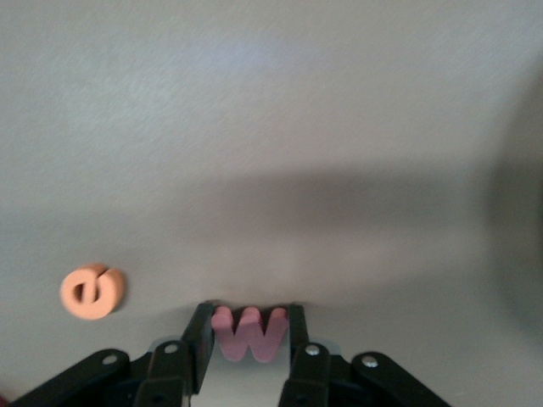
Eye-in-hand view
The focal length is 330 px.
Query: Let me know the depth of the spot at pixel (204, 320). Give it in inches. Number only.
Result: 5.6
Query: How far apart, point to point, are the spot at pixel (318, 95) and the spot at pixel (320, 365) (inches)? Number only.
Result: 4.2
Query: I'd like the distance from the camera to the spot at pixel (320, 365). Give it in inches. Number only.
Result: 4.3
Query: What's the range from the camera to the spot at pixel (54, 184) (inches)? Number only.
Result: 6.0
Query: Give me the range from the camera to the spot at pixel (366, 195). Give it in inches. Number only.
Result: 5.9
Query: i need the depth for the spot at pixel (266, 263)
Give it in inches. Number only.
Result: 6.1
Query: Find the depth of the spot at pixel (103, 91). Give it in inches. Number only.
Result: 5.7
